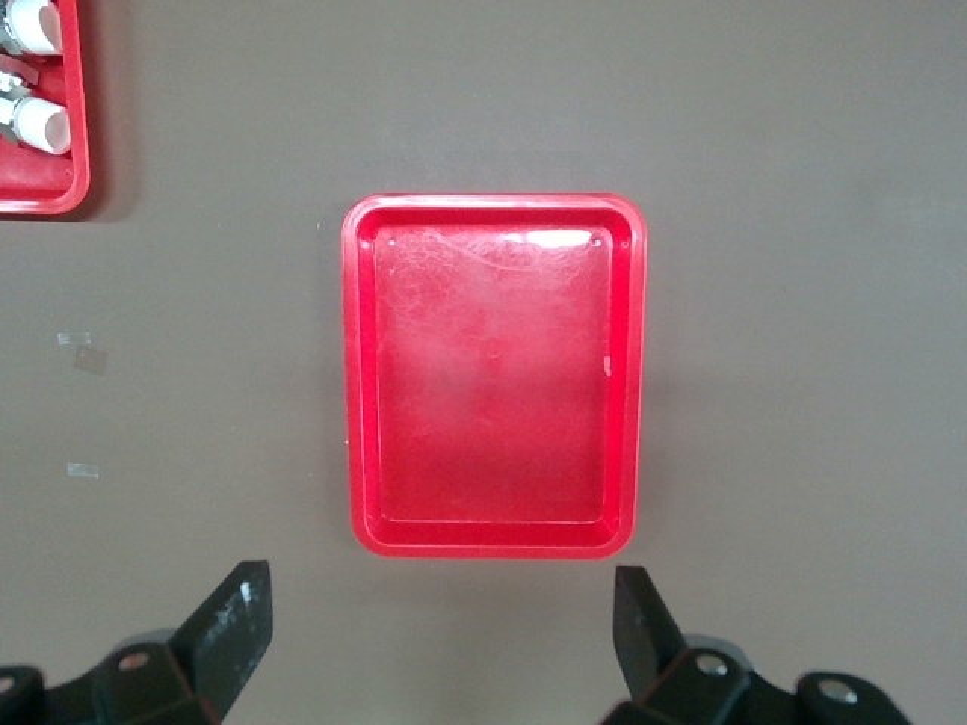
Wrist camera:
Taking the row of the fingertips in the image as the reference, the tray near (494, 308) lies above it.
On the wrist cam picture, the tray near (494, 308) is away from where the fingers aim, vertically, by 6.7 cm up.
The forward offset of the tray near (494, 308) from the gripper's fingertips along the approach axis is 39.2 cm.
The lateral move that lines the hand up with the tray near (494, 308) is 2.1 cm right.
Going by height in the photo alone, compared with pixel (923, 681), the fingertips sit higher.
